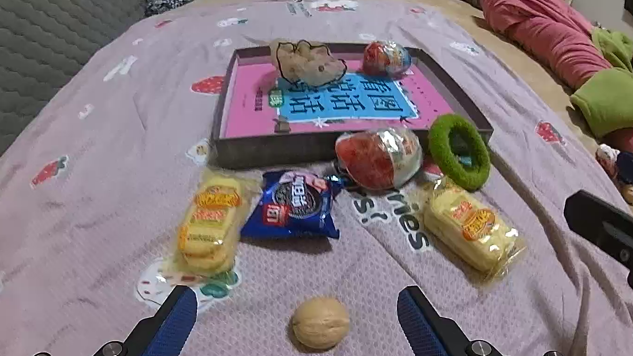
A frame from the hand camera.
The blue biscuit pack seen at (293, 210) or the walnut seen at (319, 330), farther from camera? the blue biscuit pack
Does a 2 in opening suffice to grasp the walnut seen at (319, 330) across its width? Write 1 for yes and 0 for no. 1
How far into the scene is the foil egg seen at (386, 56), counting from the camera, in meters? 0.350 m
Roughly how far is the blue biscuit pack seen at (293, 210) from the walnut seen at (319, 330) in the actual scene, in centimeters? 9.1 cm
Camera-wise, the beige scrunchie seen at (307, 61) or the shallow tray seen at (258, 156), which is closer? the shallow tray
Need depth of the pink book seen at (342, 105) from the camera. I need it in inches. 13.1 in
